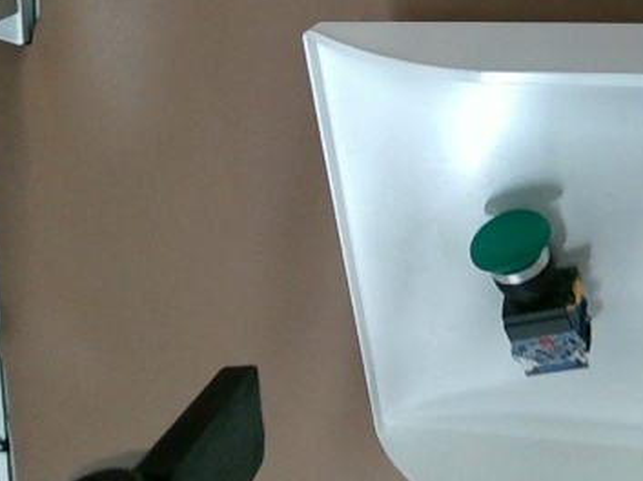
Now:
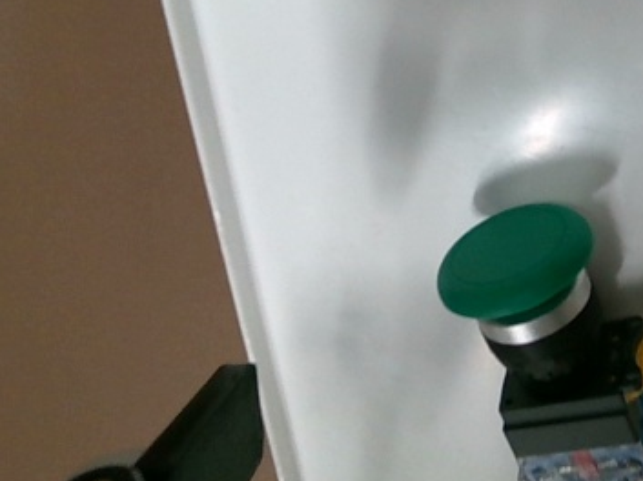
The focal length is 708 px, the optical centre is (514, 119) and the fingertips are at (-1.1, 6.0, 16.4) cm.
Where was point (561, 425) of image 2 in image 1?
[534, 323]
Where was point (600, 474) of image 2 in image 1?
[554, 348]
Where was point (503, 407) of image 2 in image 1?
[504, 315]
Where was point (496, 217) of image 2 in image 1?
[499, 218]
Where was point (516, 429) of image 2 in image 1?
[510, 326]
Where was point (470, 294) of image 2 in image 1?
[487, 260]
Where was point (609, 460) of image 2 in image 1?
[558, 340]
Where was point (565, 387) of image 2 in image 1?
[536, 304]
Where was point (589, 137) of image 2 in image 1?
[549, 177]
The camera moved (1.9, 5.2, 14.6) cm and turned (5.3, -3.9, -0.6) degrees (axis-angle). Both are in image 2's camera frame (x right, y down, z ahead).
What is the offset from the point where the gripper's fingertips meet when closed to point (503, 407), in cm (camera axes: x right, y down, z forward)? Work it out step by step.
Match in image 1: (504, 315)
Lens distortion: small
Corrected for the turn = (504, 315) rotated by (-5.3, 3.9, 0.6) degrees = (550, 388)
Parallax in x = 550 - 503 = 47 px
Pixels from centre = 550 - 514 = 36 px
Depth = (focal length * move right - pixels from centre * move ahead) / parallax = (708 * 1.9 - 36 * 14.6) / 47 = (1345.2 - 525.6) / 47 = 819.6 / 47 = 17.4 cm
Right of the camera = (x - centre x) * depth / focal length = (503 - 514) * 17.4 / 708 = -0.3 cm
Down from the camera = (y - centre y) * depth / focal length = (407 - 119) * 17.4 / 708 = 7.1 cm
From the fingertips = (right, down, depth) - fingertips = (-0.3, 7.1, 17.4) - (-1.1, 6.0, 16.4) = (0.8, 1.1, 1.0) cm
Is that point where the fingertips would close? maybe
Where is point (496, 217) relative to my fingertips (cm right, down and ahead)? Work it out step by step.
Match in image 1: (499, 218)
Lens distortion: small
Corrected for the turn = (499, 218) rotated by (-5.3, 3.9, 0.6) degrees = (546, 286)
Parallax in y = 286 - 217 = 69 px
Pixels from centre = 286 - 119 = 167 px
Depth = (focal length * move down - pixels from centre * move ahead) / parallax = (708 * 5.2 - 167 * 14.6) / 69 = (3681.6 - 2438.2) / 69 = 1243.4 / 69 = 18.0 cm
Right of the camera = (x - centre x) * depth / focal length = (496 - 514) * 18.0 / 708 = -0.5 cm
Down from the camera = (y - centre y) * depth / focal length = (217 - 119) * 18.0 / 708 = 2.5 cm
From the fingertips = (right, down, depth) - fingertips = (-0.5, 2.5, 18.0) - (-1.1, 6.0, 16.4) = (0.6, -3.5, 1.6) cm
Is that point where the fingertips would close? no
